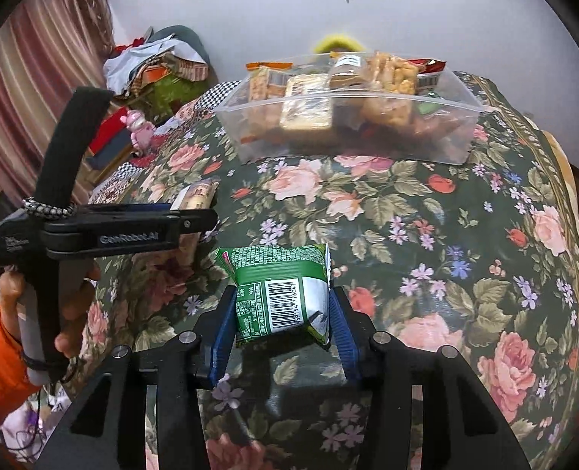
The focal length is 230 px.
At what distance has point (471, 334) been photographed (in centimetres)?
9.5

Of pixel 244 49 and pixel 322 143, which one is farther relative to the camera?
pixel 244 49

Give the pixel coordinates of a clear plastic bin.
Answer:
[346,129]

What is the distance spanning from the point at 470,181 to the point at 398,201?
8.2 centimetres

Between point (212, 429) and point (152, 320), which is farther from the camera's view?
point (152, 320)

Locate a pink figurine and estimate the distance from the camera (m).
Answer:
(139, 127), 0.782 m

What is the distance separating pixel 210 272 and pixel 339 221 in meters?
0.105

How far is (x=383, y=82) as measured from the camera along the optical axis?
165 millimetres

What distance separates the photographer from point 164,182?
0.302 metres

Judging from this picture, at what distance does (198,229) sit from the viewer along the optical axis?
0.169 metres

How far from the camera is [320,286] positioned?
0.109 m

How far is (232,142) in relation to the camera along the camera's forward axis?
0.776 ft

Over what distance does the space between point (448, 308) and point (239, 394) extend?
0.132m

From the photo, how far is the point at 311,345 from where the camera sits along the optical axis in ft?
0.402

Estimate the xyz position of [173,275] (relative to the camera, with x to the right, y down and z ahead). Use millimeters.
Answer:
(-96, 34, 176)

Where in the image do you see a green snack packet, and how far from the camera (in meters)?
[282,288], 0.102 meters

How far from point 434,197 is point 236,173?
0.658 feet

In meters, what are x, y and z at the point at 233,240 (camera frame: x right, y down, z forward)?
(-0.045, 0.005, 0.186)

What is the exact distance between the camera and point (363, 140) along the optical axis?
0.199 m
